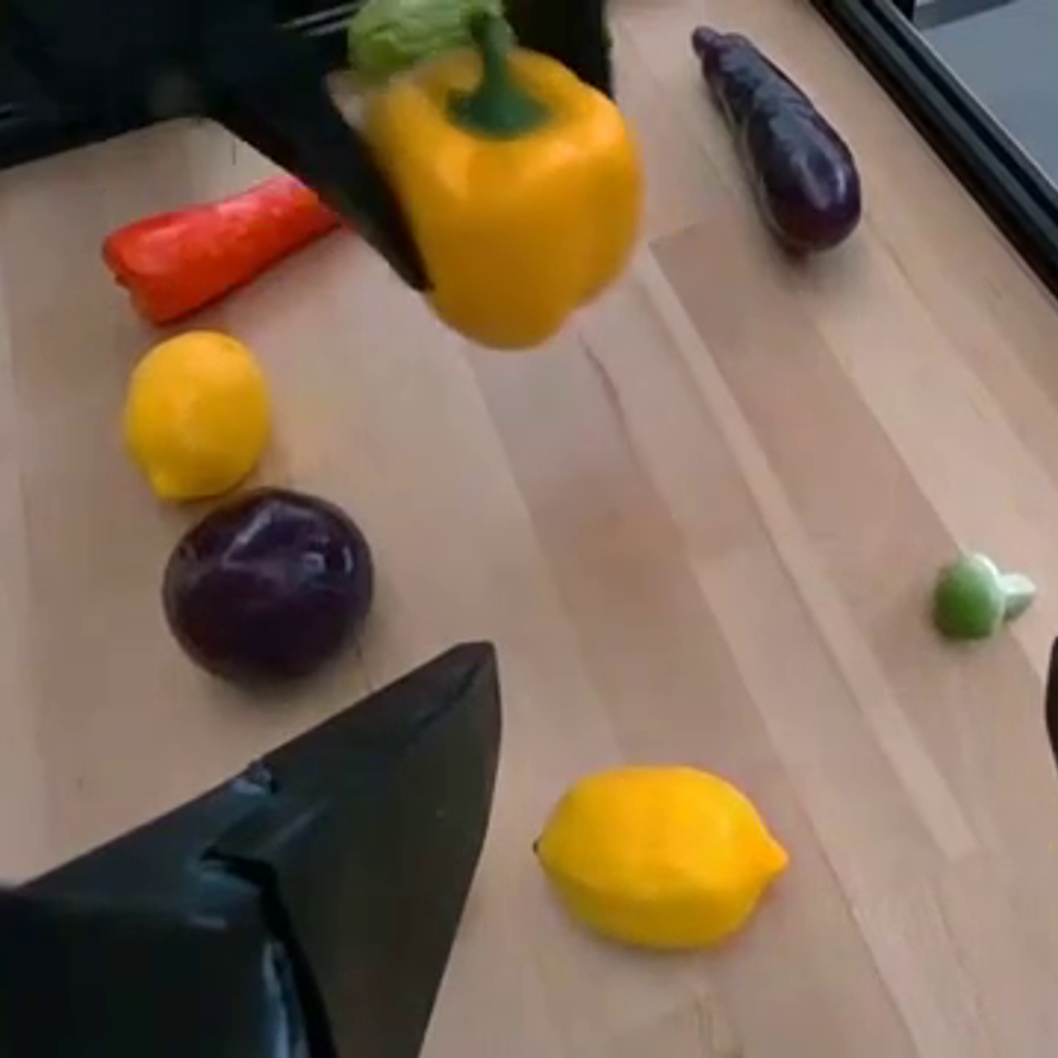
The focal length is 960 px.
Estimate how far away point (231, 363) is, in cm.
37.8
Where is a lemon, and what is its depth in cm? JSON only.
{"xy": [661, 853], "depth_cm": 26.4}
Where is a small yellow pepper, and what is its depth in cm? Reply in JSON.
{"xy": [505, 148], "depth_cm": 24.8}
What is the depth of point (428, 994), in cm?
8.8
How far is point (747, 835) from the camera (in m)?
0.27
